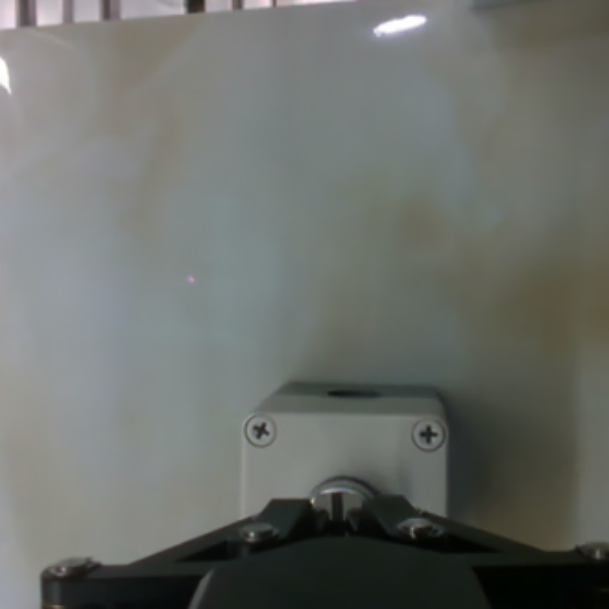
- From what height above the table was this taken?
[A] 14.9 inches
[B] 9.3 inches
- [A]
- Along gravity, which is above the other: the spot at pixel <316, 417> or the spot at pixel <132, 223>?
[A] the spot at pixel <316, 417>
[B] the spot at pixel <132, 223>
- [A]
